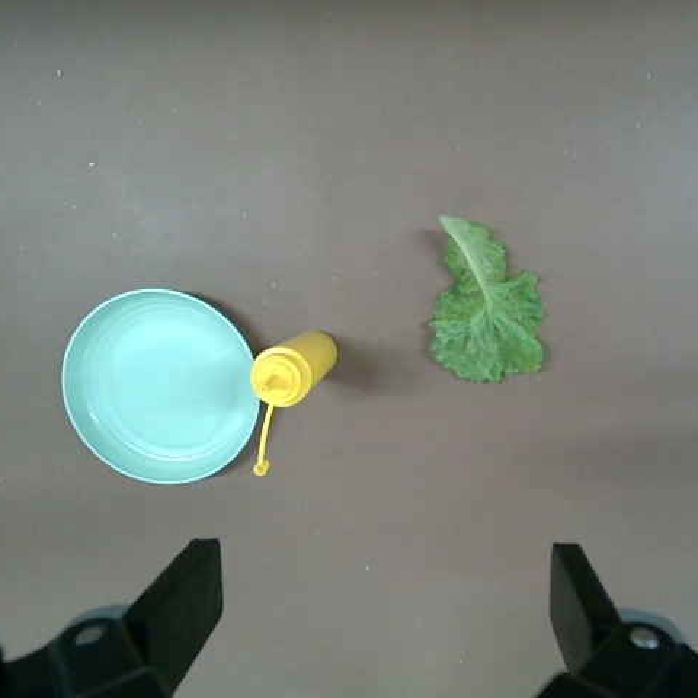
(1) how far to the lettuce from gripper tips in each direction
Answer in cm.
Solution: right: 7.4 cm / up: 5.3 cm / forward: 38.7 cm
